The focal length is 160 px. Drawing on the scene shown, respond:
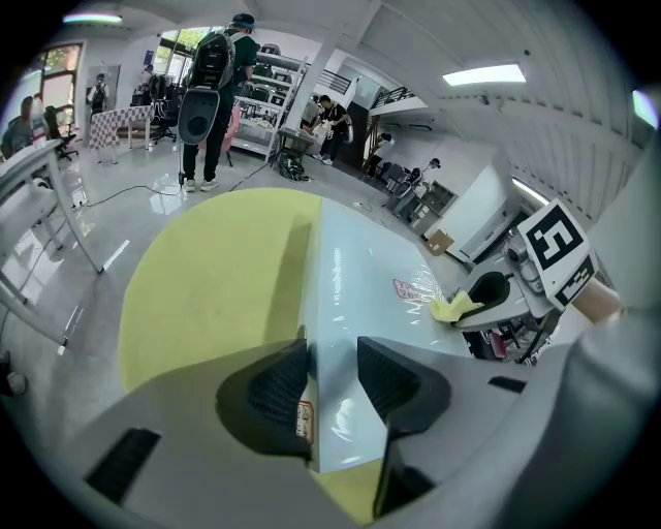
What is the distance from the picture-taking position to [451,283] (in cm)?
247.3

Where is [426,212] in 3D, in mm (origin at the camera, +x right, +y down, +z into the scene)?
(2121, -1150, 3042)

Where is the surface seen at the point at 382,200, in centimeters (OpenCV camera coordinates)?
(133.6, -161.2, 369.7)

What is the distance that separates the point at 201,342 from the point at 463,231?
481.9cm

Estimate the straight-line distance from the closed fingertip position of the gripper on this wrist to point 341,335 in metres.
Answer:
0.017

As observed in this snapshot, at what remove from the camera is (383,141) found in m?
3.923

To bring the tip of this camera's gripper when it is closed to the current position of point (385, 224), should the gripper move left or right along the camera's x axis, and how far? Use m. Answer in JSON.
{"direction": "right", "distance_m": 1.039}

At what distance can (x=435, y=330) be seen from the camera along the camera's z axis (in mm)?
167

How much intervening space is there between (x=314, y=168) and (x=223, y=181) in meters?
2.086

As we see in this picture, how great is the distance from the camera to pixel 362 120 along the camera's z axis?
4.804m

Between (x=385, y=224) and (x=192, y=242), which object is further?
(x=385, y=224)

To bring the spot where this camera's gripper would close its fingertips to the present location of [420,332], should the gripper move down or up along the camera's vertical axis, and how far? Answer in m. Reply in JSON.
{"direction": "down", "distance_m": 0.024}

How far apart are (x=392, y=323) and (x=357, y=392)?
7.2 centimetres

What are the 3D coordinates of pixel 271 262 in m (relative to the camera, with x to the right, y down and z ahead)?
(-0.077, -0.002, 0.196)

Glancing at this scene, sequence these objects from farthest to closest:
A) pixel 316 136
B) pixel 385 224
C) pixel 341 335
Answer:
pixel 316 136 > pixel 385 224 > pixel 341 335

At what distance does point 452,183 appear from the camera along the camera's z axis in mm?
2797

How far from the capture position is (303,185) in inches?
92.52

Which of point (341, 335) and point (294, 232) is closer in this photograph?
point (341, 335)

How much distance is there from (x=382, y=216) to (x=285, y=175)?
2024 mm

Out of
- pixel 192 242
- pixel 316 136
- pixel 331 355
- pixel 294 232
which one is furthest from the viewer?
pixel 316 136

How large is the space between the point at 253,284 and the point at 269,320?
0.148ft

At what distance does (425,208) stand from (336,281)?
3.830 m

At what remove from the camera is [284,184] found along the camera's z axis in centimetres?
209.6

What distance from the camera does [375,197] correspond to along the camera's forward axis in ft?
11.924

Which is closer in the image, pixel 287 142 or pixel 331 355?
pixel 331 355

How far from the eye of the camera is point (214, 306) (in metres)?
0.128

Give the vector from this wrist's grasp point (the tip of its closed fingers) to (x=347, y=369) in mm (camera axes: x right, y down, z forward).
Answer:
(6, 33, 3)
